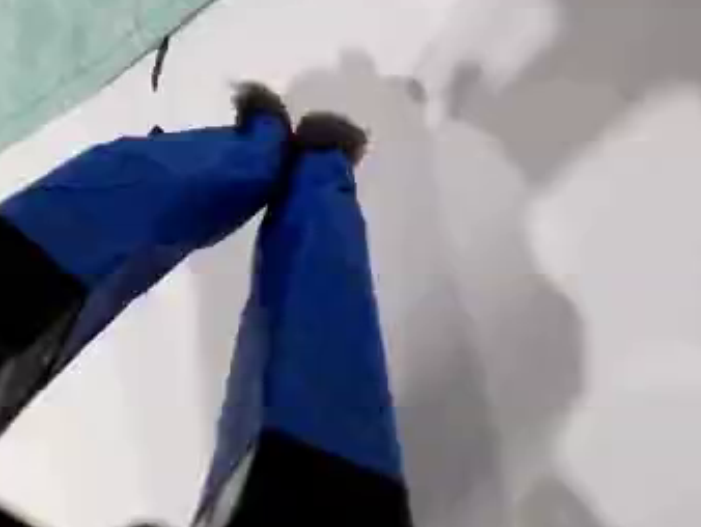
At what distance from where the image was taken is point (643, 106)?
0.600ft

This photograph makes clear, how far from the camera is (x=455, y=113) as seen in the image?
0.196 m

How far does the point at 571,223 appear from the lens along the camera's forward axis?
7.48 inches

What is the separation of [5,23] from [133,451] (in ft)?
0.343

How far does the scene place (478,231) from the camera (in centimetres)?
19.7

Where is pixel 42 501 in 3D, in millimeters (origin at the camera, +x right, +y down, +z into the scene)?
(-74, 57, 244)

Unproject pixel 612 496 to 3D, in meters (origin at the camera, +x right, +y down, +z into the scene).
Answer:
(0.047, 0.042, 0.192)

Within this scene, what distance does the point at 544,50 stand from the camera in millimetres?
188

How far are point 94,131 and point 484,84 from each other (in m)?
0.090

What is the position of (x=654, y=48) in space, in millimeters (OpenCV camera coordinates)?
(53, -38, 181)

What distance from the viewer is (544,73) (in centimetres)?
18.9

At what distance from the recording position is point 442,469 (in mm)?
205

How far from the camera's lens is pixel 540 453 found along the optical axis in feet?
0.646

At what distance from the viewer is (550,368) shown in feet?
0.638

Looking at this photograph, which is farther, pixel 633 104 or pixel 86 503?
pixel 86 503

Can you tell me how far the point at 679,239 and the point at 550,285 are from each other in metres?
0.024

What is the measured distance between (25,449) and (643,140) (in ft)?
0.519

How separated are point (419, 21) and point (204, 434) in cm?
10.0

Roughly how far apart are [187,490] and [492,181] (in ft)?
0.321
